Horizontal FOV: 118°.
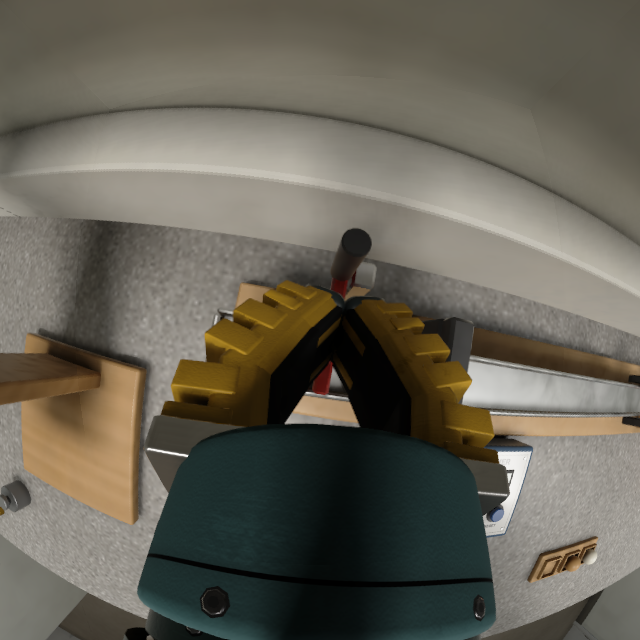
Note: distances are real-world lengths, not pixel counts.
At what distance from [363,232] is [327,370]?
7.2 centimetres

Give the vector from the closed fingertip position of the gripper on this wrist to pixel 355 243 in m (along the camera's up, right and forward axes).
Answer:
(0.036, 0.007, -0.003)

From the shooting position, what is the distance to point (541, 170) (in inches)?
5.81

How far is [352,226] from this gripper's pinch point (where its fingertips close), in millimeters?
106

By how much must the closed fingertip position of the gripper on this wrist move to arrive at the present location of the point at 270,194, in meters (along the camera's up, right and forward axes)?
(0.080, -0.035, 0.052)

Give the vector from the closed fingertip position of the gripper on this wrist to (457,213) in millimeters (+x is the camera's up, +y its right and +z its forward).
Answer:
(66, 70, 37)

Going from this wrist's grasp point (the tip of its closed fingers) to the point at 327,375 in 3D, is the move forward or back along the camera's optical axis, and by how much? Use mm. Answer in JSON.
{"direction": "forward", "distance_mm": 37}

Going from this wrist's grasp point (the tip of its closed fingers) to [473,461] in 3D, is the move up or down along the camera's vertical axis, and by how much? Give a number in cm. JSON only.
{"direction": "down", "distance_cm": 2.5}

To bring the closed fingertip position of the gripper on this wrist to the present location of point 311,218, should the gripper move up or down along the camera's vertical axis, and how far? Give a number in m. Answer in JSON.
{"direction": "up", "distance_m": 0.074}

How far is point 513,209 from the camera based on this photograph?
157mm

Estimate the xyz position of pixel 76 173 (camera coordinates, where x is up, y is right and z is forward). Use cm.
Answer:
(10.0, -16.6, 15.0)

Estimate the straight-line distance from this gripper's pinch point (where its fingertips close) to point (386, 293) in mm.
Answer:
227

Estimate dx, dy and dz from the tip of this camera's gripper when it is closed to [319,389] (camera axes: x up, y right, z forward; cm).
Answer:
(-2.8, -0.7, 3.6)

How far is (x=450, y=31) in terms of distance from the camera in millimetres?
80

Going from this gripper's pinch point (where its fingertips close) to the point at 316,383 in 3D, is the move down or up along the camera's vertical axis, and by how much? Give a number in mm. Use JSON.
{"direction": "down", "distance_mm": 25}

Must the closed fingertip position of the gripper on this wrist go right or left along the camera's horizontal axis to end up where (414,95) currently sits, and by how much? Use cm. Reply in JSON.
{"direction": "right", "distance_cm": 4.2}

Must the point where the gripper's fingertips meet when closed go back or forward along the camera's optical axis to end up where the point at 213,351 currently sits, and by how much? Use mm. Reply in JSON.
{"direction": "back", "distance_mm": 34}

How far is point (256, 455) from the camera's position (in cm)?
4.2
